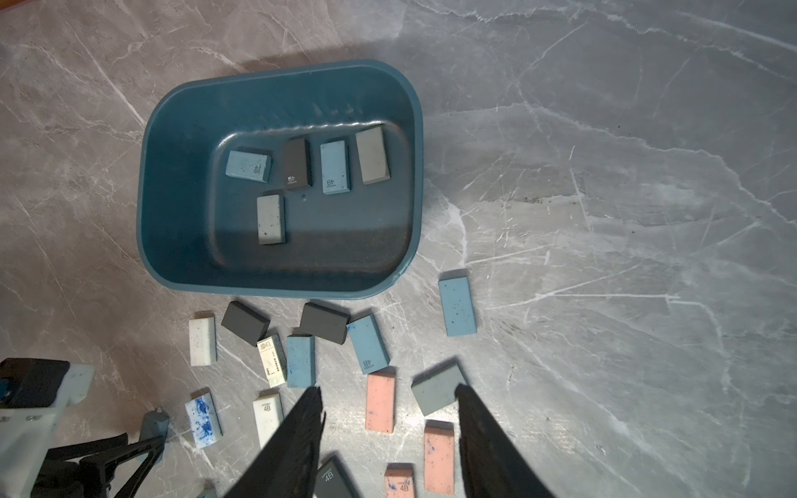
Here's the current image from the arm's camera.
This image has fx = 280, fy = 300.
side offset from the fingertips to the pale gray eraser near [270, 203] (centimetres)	left: 11.9
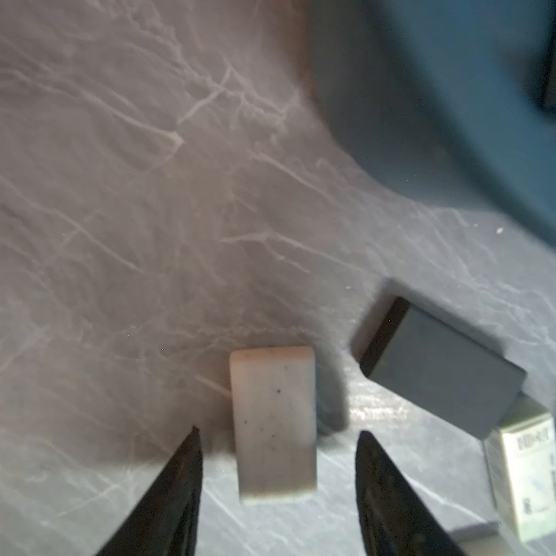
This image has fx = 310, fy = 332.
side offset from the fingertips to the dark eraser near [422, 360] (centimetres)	right: 4.1
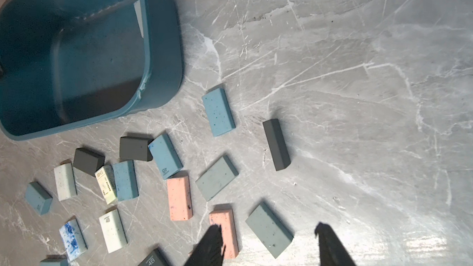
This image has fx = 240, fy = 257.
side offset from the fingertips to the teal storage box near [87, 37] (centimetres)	left: 25.9
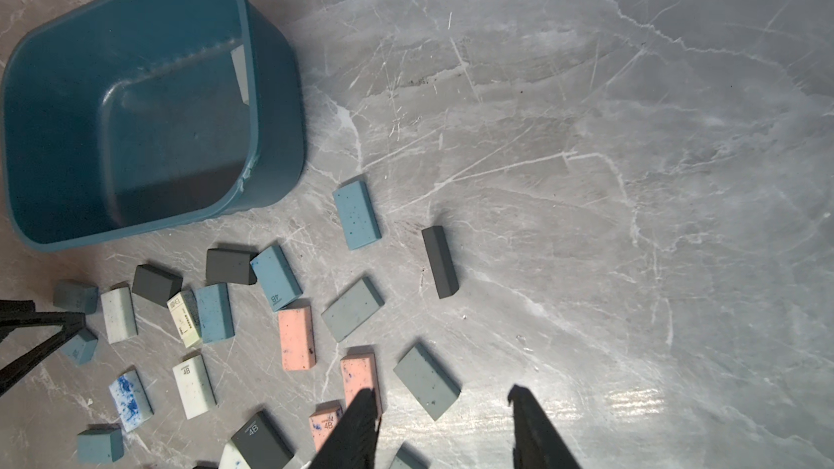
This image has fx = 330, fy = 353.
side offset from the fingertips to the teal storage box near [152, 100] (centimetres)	left: 27.5
